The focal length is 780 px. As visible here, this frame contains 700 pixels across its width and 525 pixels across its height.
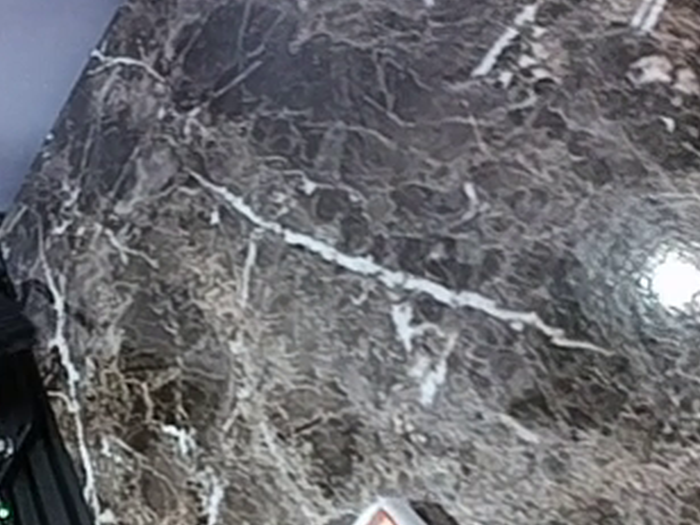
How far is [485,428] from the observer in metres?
0.255

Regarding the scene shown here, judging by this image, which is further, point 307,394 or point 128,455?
point 128,455

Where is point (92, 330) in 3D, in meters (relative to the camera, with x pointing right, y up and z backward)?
(-0.161, -0.042, -0.466)

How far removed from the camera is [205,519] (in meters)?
0.336

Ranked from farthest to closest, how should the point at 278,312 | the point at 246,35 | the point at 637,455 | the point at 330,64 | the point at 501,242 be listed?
the point at 246,35, the point at 330,64, the point at 278,312, the point at 501,242, the point at 637,455

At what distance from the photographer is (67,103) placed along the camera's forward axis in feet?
2.078

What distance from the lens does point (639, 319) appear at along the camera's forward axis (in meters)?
0.231

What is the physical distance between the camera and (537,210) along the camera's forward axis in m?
0.271

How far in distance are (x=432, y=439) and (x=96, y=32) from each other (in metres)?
0.527

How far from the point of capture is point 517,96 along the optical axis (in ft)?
0.960

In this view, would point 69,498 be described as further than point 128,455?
Yes

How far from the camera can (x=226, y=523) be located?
0.325 m

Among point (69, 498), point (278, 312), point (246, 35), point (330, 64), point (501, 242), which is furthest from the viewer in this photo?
point (246, 35)

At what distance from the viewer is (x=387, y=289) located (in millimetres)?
308

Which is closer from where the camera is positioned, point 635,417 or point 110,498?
point 635,417

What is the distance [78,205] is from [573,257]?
0.400 m

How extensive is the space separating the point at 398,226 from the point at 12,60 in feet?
1.521

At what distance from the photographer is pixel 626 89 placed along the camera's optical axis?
0.259m

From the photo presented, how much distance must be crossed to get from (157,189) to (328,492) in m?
0.243

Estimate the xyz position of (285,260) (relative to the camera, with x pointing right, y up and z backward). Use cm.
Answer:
(-3.0, 0.1, -35.9)

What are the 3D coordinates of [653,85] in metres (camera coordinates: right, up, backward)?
(0.105, 0.061, -0.252)

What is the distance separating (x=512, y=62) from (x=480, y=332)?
4.28 inches

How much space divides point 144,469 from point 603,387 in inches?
9.66
